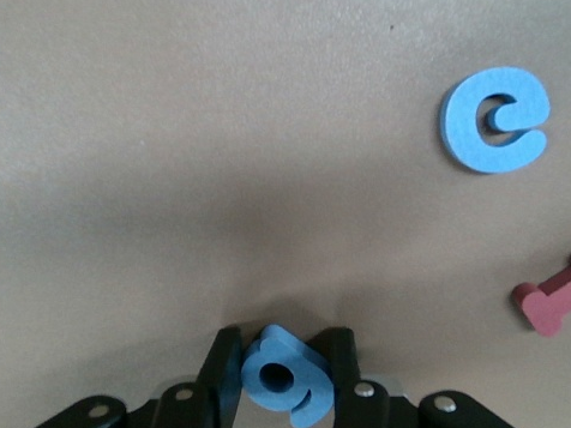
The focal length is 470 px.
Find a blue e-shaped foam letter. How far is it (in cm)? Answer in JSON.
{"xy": [524, 110], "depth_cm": 13.7}
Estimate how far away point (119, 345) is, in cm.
15.8
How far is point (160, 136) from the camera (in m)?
0.145
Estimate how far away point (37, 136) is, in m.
0.145
